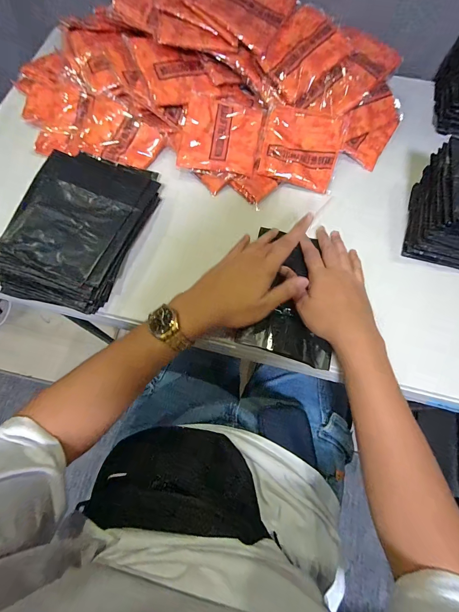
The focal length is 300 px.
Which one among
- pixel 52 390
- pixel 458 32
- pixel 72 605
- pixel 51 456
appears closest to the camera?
pixel 72 605

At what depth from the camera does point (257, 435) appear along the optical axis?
468mm

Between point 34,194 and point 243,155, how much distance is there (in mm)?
317

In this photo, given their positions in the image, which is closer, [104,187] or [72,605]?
[72,605]

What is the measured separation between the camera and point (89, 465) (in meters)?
0.473

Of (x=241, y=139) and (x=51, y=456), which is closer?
(x=51, y=456)

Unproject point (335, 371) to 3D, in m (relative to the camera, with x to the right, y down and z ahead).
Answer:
(0.139, 0.085, 0.400)

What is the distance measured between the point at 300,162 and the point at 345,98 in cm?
12.1

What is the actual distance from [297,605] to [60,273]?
459 mm

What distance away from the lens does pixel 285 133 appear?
0.498m

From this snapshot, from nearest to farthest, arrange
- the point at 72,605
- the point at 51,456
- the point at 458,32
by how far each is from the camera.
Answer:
1. the point at 72,605
2. the point at 51,456
3. the point at 458,32

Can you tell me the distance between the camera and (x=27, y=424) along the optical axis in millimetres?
326

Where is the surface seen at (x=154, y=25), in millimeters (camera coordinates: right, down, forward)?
(-116, -433, 463)

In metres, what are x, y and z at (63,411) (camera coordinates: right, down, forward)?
(-0.187, 0.118, 0.342)

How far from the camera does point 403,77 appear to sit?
571mm

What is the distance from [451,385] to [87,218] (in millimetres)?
621

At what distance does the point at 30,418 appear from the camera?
331 mm

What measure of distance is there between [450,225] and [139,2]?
22.39 inches

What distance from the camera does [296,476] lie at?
0.442 meters

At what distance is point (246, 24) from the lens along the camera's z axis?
0.473m

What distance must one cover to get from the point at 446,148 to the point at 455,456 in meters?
0.764

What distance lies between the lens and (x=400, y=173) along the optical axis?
52.3cm

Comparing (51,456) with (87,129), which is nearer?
(51,456)
